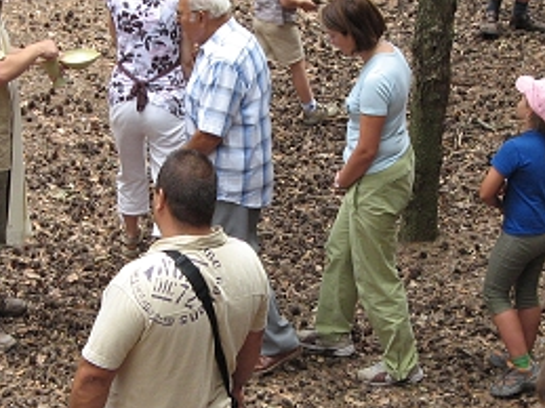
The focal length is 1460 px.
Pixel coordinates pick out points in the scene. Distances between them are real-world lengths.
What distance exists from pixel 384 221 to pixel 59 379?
1803mm

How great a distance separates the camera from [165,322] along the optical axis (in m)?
4.45

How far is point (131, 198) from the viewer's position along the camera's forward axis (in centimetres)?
837

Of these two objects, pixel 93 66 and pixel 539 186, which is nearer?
pixel 539 186

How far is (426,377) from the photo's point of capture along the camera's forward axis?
7.62m

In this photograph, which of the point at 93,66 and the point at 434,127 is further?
the point at 93,66

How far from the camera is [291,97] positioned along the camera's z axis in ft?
35.4

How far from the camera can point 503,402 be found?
7.36 m

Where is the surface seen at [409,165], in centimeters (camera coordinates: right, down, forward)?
(67, -19, 723)

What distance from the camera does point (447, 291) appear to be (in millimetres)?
8507

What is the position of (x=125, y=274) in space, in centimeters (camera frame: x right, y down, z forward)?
(-45, 22, 446)

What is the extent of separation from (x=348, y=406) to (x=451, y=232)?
2164 millimetres

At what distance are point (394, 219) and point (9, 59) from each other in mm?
2022

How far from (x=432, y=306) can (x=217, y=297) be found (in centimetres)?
397

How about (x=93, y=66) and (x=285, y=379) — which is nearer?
(x=285, y=379)

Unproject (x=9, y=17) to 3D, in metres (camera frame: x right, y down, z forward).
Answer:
(-1.99, -1.40, 11.13)

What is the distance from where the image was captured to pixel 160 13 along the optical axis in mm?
7634

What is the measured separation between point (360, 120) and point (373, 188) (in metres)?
0.36

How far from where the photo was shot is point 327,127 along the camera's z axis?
10397mm

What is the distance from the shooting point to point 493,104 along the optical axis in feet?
34.9

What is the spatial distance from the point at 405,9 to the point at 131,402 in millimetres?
7961

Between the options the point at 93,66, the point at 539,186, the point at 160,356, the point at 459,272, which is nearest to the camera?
the point at 160,356

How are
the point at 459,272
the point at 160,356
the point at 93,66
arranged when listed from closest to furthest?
the point at 160,356 → the point at 459,272 → the point at 93,66
